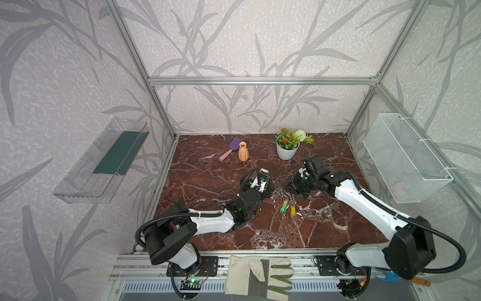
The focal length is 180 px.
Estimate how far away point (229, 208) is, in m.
0.647
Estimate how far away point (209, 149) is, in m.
1.151
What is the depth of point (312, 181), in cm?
67.4
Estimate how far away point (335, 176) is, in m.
0.589
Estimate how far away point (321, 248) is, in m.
0.806
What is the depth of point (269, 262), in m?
0.759
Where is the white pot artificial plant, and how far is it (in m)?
(288, 142), 0.993 m
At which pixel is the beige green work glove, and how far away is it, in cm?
(251, 276), 72.2 cm
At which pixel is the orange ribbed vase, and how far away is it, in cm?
(243, 154), 103.4 cm
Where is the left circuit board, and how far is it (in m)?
(192, 283), 0.715 m
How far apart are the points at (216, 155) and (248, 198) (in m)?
0.561
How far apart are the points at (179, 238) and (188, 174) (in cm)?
63.8
